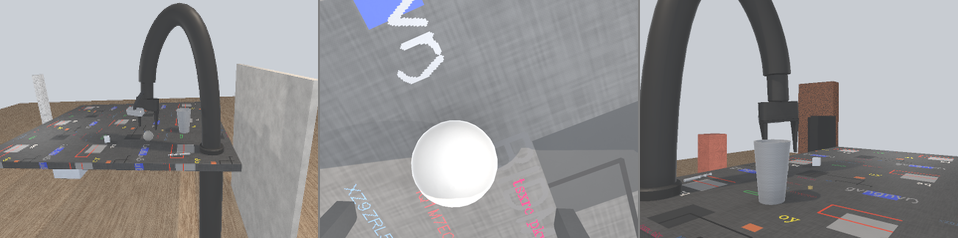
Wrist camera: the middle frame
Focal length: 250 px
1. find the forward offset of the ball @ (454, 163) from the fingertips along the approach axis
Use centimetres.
1.5cm
